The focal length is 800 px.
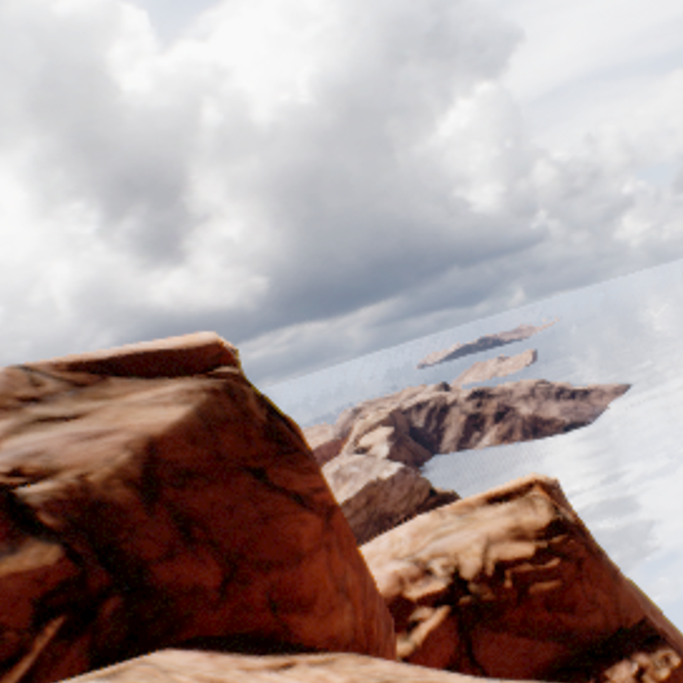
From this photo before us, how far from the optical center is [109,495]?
32.5ft

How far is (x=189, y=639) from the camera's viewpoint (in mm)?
8948

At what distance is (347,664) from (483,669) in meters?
16.4

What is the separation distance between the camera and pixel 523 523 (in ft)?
92.5

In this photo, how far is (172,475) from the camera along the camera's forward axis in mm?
10764

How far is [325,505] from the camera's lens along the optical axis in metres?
11.4

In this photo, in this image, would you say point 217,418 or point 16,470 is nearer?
point 16,470

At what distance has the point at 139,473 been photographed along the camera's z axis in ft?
34.5

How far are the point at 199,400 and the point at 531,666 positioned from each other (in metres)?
16.5

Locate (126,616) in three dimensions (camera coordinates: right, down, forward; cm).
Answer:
(-202, 278, 869)

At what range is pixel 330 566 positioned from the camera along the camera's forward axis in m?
11.1

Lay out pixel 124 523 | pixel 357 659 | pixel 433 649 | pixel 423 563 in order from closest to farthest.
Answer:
pixel 357 659, pixel 124 523, pixel 433 649, pixel 423 563

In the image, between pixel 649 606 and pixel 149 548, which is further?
pixel 649 606

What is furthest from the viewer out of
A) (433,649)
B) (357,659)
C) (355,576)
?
(433,649)

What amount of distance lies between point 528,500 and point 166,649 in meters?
23.3

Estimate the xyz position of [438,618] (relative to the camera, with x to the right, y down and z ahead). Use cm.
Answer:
(298, 817, 2335)

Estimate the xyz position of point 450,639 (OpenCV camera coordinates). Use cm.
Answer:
(332, 872, 2317)

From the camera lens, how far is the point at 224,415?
12483 mm

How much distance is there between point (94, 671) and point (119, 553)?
5.30 feet

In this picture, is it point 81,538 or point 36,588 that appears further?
point 81,538

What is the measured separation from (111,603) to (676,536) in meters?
69.4

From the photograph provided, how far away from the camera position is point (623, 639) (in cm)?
2464

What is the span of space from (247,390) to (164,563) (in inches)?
172
